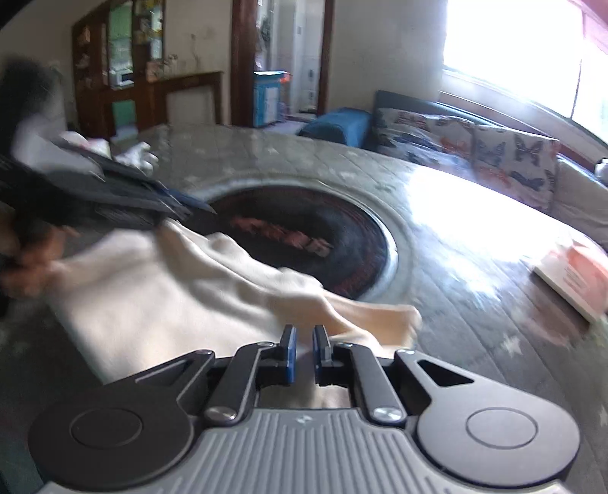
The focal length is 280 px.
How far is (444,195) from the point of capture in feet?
1.298

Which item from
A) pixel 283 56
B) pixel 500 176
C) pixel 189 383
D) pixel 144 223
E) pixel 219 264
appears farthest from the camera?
pixel 283 56

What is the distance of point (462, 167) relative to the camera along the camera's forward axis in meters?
1.340

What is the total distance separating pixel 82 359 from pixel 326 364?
18.5 cm

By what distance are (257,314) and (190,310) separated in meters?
0.049

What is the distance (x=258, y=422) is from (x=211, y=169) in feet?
1.378

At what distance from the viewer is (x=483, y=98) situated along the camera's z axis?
1739 mm

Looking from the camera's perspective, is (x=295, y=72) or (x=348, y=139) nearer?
(x=348, y=139)

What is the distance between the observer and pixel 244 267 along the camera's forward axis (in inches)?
8.66

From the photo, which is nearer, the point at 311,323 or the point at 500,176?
the point at 311,323

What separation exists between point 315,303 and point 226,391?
0.114 m

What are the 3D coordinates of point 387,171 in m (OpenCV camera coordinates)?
(0.142, -0.155, 0.447)

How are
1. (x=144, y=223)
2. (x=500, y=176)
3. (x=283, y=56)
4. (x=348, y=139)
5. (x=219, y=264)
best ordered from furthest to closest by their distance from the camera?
1. (x=283, y=56)
2. (x=500, y=176)
3. (x=348, y=139)
4. (x=219, y=264)
5. (x=144, y=223)

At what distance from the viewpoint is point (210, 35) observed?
1737 millimetres

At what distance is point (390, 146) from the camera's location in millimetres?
1410

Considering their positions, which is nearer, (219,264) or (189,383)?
(189,383)

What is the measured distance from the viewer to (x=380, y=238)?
29.3cm

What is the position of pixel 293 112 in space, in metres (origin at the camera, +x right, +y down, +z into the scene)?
(-0.157, -2.271, 3.836)

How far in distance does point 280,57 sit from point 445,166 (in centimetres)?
344.2

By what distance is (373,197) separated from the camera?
364mm

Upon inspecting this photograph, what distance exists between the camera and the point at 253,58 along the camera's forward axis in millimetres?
2004

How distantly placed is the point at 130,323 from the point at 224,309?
6.9 cm

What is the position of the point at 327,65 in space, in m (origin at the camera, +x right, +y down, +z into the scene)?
(0.169, -1.395, 1.643)
